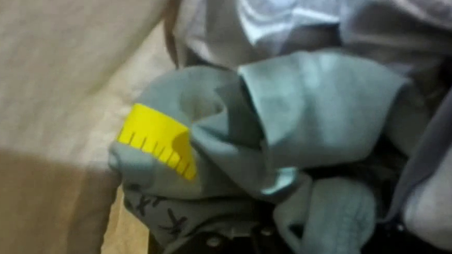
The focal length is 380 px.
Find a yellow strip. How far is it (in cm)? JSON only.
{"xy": [157, 139], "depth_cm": 15.0}
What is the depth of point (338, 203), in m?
0.12
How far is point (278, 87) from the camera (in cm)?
12.0
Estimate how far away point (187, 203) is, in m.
0.15
